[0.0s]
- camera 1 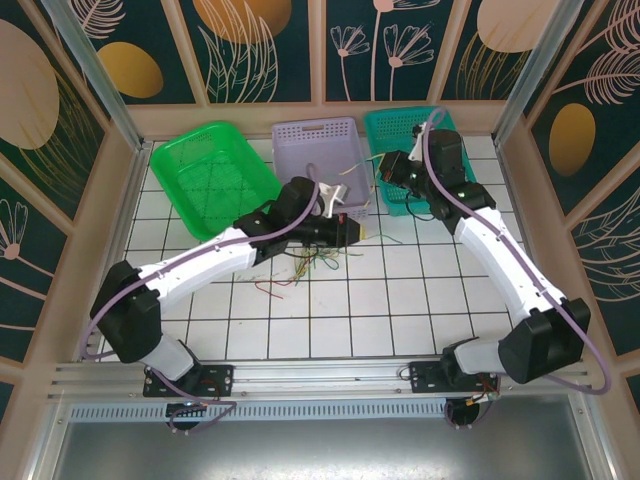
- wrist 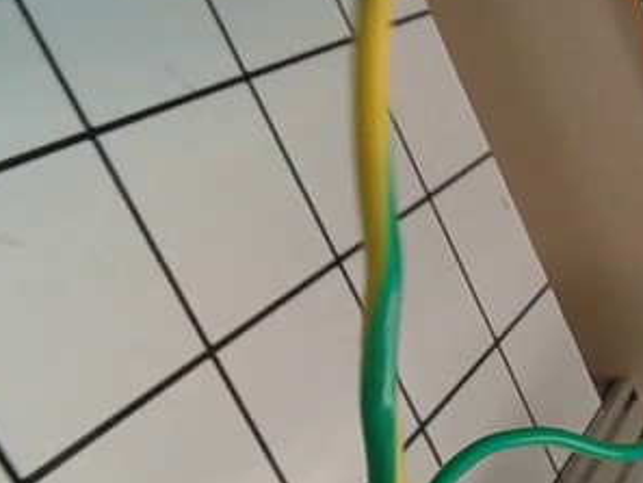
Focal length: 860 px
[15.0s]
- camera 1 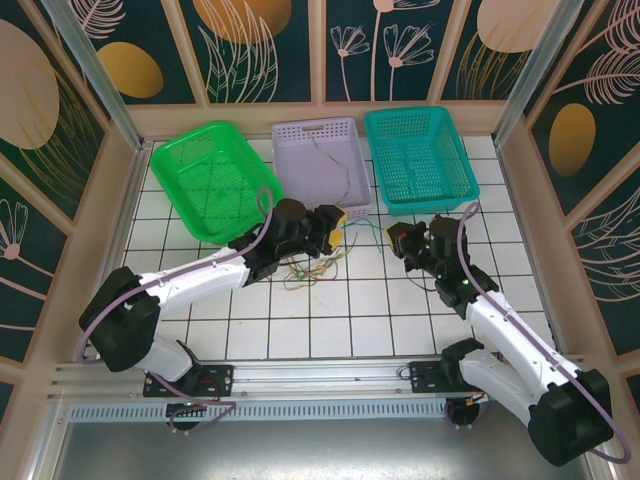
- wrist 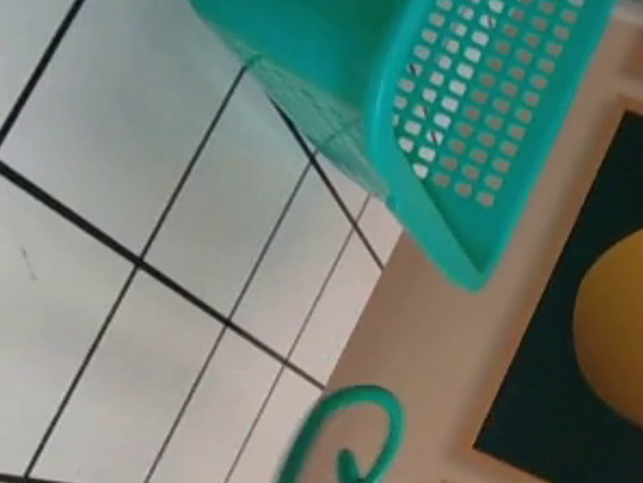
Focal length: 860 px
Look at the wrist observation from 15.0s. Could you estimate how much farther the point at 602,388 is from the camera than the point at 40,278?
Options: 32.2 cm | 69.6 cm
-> 32.2 cm
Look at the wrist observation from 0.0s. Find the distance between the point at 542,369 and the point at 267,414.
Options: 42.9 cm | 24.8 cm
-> 24.8 cm
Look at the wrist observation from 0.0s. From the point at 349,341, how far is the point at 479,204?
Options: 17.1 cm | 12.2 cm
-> 17.1 cm
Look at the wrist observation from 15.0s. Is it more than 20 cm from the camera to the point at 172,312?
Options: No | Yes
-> Yes
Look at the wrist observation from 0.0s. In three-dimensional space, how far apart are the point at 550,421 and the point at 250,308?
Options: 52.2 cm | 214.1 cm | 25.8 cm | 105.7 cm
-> 25.8 cm
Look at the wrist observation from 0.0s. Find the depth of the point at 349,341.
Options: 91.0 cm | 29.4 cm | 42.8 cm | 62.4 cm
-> 42.8 cm
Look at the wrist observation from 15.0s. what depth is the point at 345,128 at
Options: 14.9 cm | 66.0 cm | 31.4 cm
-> 31.4 cm
